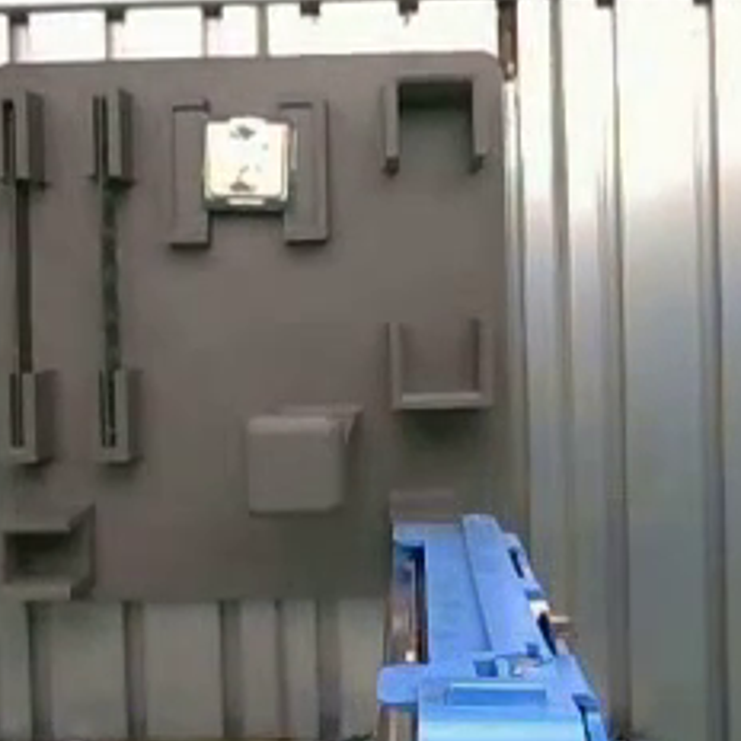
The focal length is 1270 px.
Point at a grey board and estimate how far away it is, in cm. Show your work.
Pixel: (250, 362)
Endpoints: (243, 61), (255, 594)
Size in pixels = sqrt((255 - 243)**2 + (594 - 61)**2) = 533 px
Physical size ~ 21.4 cm
Depth = focal length * physical size / size in pixels = 1270 * 21.4 / 533 = 51.0 cm
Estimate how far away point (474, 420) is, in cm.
50.8
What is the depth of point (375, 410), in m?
0.507
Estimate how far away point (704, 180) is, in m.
0.514
